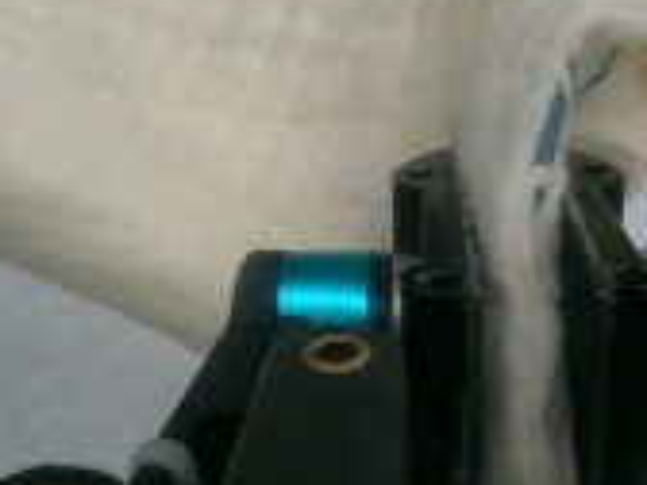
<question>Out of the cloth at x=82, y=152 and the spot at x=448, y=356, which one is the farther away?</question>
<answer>the cloth at x=82, y=152</answer>
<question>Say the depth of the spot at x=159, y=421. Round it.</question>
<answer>30 centimetres</answer>
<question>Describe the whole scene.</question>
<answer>A black gripper holds a fold of cream cloth between its jaws, with a bluish mark visible on the held fabric. More of the cloth spreads across the upper part of the view, and a pale grey surface shows at the lower left. The gripper's linkage includes a bright metallic blue cylinder and a brass-colored ring.</answer>
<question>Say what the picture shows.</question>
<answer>A black robotic gripper with a shiny blue part is pinching a fold of cream-colored cloth.</answer>
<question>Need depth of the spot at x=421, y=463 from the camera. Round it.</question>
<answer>8 centimetres</answer>
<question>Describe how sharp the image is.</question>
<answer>Soft and somewhat blurry.</answer>
